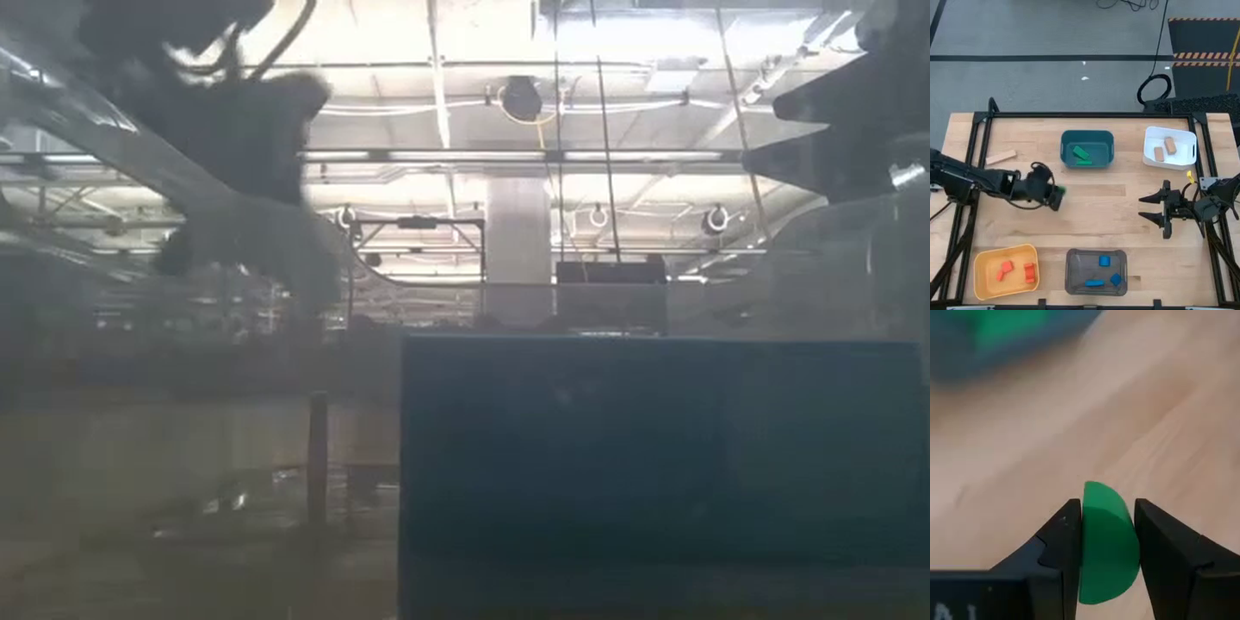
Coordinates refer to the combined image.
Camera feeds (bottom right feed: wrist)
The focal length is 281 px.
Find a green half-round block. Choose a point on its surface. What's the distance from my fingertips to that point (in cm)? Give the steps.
Where the fingertips would meet: at (1105, 516), depth ~ 11.0 cm
Green half-round block: at (1108, 541), depth ~ 9.0 cm
Ahead = object depth - fingertip depth = 9.0 - 11.0 = -2.0 cm
Right of the fingertips ~ -0.1 cm
Down from the fingertips ~ 0.5 cm
Total distance = sqrt(ahead**2 + right**2 + down**2) = sqrt((-2.0)**2 + (-0.1)**2 + 0.5**2) = 2.1 cm
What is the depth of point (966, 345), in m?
0.154
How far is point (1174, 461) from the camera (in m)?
0.242
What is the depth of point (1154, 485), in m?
0.226
